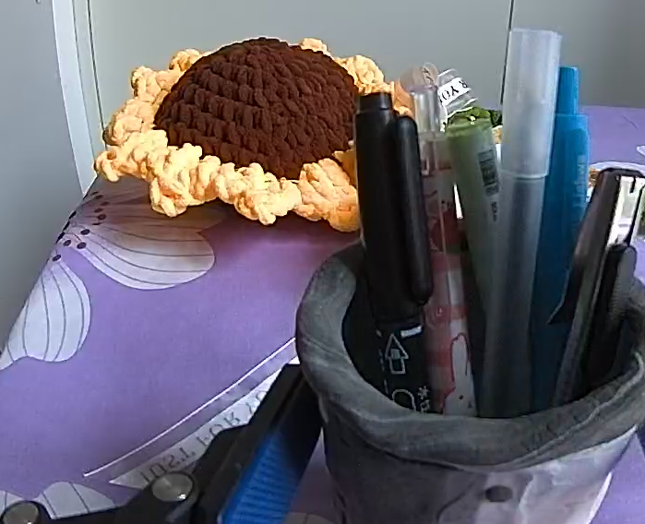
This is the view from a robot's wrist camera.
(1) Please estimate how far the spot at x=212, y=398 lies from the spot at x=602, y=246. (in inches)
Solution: about 6.5 in
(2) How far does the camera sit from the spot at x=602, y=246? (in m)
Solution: about 0.095 m
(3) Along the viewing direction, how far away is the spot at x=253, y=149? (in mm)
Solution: about 297 mm
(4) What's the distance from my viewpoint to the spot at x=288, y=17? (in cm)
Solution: about 61.3 cm
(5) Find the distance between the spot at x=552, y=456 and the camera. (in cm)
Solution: about 7.5 cm
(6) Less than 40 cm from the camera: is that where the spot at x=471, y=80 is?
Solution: no
